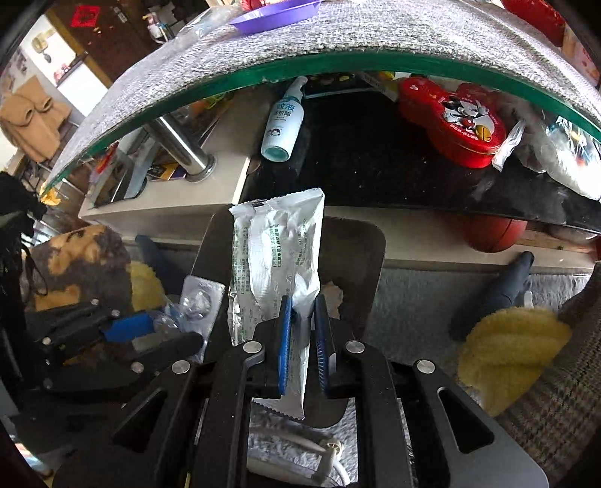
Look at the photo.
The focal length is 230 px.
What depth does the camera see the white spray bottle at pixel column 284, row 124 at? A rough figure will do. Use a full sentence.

The scene depth at the white spray bottle at pixel column 284, row 124 is 25 centimeters.

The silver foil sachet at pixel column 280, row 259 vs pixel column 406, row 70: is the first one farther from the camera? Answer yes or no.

yes

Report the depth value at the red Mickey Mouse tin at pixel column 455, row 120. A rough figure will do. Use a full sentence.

The red Mickey Mouse tin at pixel column 455, row 120 has a depth from the camera of 19 centimeters.

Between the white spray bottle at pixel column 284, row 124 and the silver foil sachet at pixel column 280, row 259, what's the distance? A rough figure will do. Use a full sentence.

In the real scene, the white spray bottle at pixel column 284, row 124 and the silver foil sachet at pixel column 280, row 259 are separated by 20 centimeters, point to point.

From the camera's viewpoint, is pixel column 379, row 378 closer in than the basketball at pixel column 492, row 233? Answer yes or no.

yes

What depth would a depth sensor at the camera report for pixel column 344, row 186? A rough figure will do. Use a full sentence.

From the look of it, pixel column 344, row 186 is 25 centimeters from the camera.

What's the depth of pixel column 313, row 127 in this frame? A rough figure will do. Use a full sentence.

In camera coordinates, pixel column 313, row 127 has a depth of 29 centimeters.

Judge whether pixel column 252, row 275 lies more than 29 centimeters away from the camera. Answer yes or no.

no

